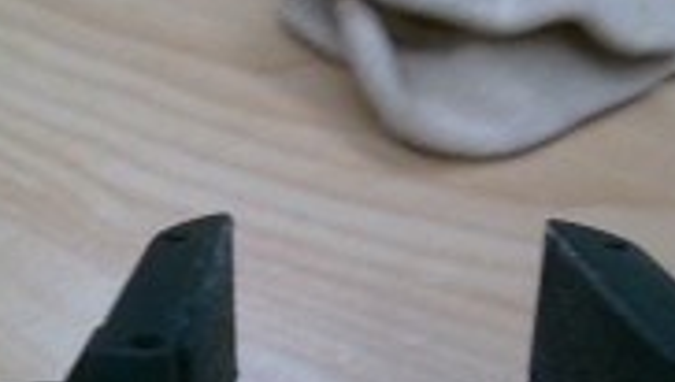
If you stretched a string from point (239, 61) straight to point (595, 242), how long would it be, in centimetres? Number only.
13.5

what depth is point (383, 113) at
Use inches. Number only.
7.4

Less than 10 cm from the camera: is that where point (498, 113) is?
no

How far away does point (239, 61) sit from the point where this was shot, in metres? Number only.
0.211

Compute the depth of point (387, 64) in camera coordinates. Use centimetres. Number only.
19.0

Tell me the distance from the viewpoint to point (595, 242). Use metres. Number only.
0.094

